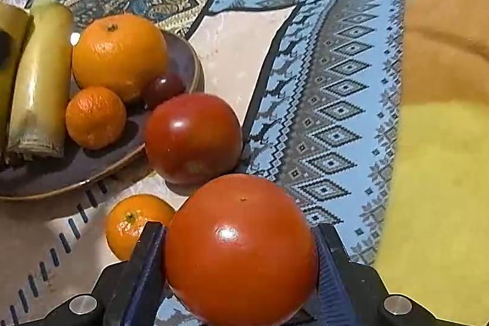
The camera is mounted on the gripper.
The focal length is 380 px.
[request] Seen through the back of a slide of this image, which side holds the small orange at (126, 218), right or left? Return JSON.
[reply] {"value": "right"}
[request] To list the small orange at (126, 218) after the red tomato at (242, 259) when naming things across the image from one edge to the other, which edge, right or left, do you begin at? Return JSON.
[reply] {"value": "right"}
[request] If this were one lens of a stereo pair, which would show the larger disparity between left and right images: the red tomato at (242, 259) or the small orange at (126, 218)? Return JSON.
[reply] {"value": "the red tomato"}
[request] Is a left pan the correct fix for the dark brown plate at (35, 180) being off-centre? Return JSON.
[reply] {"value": "yes"}
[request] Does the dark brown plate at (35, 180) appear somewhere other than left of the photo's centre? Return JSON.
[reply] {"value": "no"}
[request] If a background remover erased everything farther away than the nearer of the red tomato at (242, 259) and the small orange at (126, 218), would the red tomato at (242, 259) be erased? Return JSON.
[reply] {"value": "no"}
